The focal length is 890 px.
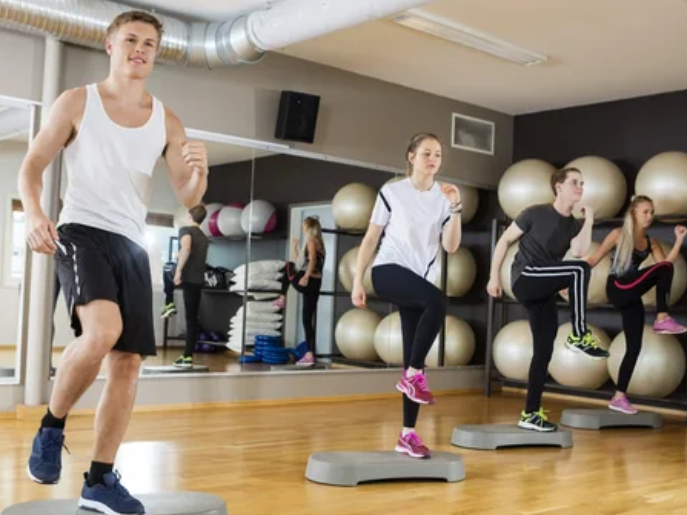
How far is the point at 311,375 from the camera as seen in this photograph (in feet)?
21.9

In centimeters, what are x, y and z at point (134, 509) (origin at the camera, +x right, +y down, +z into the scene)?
(-61, 73, 260)

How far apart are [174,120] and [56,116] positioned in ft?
1.16

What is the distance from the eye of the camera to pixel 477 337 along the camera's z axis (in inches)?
311

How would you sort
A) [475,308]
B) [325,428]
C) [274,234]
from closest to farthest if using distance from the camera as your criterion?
1. [325,428]
2. [274,234]
3. [475,308]

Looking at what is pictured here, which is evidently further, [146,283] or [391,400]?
[391,400]

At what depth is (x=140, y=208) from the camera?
8.66 feet

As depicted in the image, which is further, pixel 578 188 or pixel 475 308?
pixel 475 308

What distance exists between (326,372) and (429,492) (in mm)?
3304

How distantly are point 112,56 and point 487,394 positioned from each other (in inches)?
217

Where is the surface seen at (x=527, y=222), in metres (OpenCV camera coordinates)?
(0.99, -0.19, 4.75)

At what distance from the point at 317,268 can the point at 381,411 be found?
1166 millimetres

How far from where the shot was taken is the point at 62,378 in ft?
8.14

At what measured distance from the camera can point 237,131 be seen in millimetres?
6229

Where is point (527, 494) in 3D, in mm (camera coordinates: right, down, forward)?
(743, 954, 3541)

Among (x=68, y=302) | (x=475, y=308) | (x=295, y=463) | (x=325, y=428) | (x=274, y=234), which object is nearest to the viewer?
(x=68, y=302)

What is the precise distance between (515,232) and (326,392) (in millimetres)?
2575

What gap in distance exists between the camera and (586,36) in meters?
5.77

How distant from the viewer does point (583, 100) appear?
7513mm

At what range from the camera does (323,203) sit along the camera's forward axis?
6710 mm

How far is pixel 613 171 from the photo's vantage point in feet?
22.5

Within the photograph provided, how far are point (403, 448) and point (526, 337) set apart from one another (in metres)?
3.33
